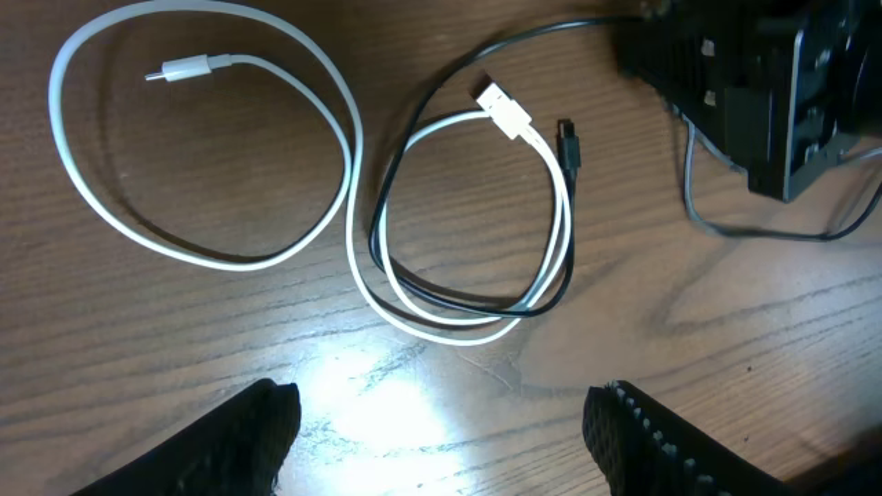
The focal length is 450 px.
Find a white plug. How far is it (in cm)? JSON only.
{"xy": [195, 66], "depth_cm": 17.6}
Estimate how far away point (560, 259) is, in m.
0.234
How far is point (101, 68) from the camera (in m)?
0.169
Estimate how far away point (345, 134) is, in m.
0.197
